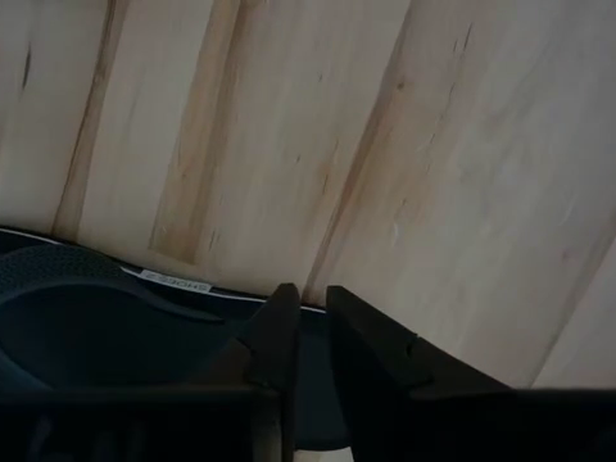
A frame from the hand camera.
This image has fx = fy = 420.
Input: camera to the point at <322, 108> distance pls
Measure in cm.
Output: 21.3 centimeters
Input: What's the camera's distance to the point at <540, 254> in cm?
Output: 22.6 centimeters
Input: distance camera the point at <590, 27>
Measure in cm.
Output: 20.3 centimeters
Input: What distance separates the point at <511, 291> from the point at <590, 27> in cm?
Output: 13.2 centimeters
